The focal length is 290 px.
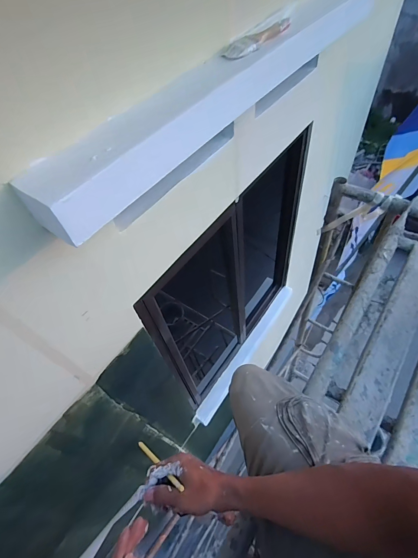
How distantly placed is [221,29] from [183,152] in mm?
290

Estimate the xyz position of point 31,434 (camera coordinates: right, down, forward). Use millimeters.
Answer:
(-690, 604, 1129)

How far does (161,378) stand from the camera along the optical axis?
110.1 cm

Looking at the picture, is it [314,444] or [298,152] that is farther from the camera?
[298,152]

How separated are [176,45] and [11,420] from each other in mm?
1292

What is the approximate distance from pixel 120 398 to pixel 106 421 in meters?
0.08

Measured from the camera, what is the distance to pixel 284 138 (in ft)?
5.18

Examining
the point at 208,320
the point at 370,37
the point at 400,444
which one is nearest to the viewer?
the point at 400,444

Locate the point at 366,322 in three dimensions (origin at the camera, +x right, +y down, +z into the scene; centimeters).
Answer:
(37.0, 10.1, 68.2)

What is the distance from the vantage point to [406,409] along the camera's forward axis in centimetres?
57.1

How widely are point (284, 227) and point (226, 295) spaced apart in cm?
79.2

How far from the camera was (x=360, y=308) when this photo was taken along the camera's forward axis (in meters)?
0.70

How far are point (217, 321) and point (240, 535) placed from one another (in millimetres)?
2404

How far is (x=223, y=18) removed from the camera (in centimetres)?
60.1

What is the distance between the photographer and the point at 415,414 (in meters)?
0.56

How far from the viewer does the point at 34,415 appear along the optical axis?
3.790 ft

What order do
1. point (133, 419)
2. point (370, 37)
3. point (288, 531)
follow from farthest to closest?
point (370, 37) → point (133, 419) → point (288, 531)

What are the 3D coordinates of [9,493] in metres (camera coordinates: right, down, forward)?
(-0.471, 0.508, 0.688)

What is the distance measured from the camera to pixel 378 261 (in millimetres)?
785

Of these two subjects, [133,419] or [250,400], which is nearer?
[250,400]

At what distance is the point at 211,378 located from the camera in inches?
69.08

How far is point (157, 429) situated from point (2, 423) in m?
0.58

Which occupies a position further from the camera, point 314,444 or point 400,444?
point 400,444
